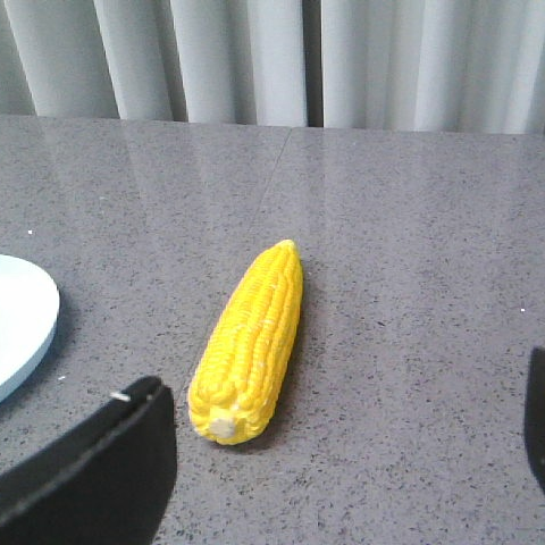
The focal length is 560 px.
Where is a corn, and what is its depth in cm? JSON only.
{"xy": [236, 383], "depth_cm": 29.6}
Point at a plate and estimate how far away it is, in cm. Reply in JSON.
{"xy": [19, 292], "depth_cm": 41.4}
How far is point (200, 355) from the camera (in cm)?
37.7
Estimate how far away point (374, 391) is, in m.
0.35
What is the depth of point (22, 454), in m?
0.31
